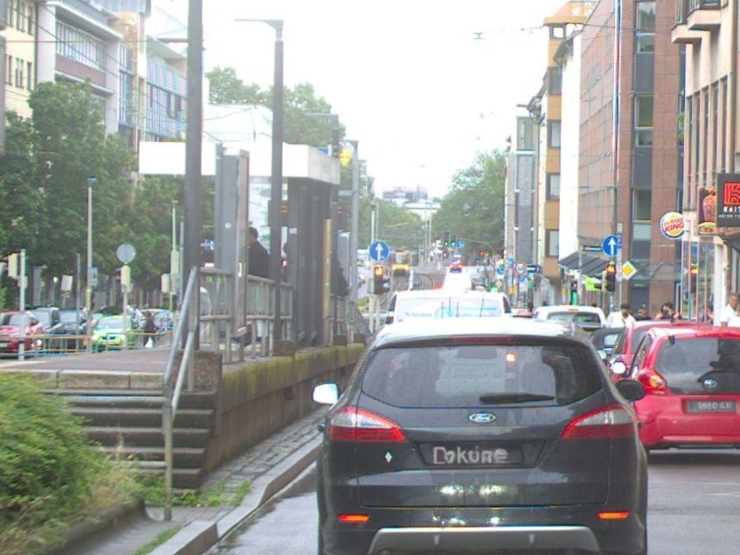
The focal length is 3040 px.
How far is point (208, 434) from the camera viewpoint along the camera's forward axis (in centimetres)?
2459

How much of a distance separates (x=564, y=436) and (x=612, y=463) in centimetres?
31

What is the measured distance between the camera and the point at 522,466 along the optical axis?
1546 cm

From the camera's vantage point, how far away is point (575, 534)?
15.6 metres

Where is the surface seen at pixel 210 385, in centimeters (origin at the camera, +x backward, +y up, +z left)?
(-2528, -89, 132)

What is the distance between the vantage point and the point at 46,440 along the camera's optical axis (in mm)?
15831

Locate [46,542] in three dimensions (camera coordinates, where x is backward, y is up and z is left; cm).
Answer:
(-1540, -132, 163)

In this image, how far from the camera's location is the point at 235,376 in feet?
84.3

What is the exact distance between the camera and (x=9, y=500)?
591 inches

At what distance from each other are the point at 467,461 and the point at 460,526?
354 millimetres

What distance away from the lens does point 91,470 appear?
56.4ft

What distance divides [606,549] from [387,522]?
1.12 metres

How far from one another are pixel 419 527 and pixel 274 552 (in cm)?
397

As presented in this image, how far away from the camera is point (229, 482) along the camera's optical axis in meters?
24.5

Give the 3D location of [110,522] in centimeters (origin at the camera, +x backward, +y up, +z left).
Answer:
(-1753, -139, 149)

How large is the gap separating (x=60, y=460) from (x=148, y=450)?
389 cm

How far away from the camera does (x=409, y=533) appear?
50.9 feet
